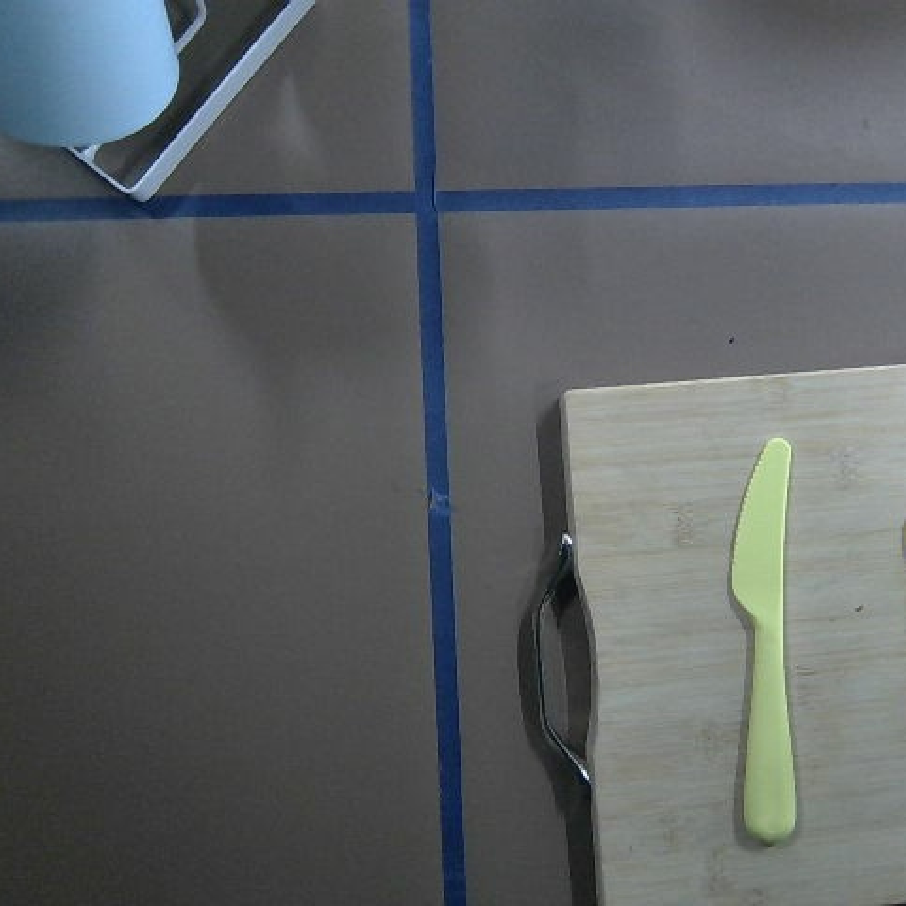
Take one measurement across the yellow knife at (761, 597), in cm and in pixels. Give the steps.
Physical span ≈ 16.5 cm
Endpoints: (759, 456), (765, 841)
Span in the image = √((765 − 759)² + (841 − 456)²) = 385 px
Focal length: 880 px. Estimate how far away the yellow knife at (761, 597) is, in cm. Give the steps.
Distance from the camera = focal length × physical span / span in the image = 880 × 16.5 / 385 = 37.7 cm
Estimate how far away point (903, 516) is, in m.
0.392
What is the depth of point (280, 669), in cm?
37.6
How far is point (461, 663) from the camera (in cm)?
38.3
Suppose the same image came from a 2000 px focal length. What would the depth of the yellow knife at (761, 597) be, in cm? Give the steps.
Distance from the camera = focal length × physical span / span in the image = 2000 × 16.5 / 385 = 85.7 cm
